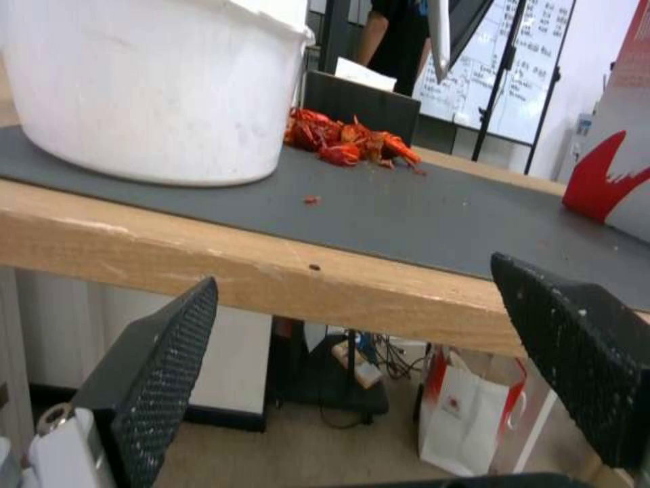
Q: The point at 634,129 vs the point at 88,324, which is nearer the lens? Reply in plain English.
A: The point at 634,129 is in front.
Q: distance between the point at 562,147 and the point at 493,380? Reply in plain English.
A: About 2405 millimetres apart.
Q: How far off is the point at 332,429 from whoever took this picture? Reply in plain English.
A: 1127 millimetres, roughly.
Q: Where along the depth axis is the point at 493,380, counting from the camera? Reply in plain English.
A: Somewhere near 1011 millimetres.
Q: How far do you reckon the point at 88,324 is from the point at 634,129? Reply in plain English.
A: That's roughly 1122 millimetres.
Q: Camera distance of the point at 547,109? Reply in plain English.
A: 2580 millimetres.
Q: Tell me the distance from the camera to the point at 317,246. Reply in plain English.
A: Approximately 190 millimetres.
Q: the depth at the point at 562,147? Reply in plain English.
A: It's about 2695 millimetres away.
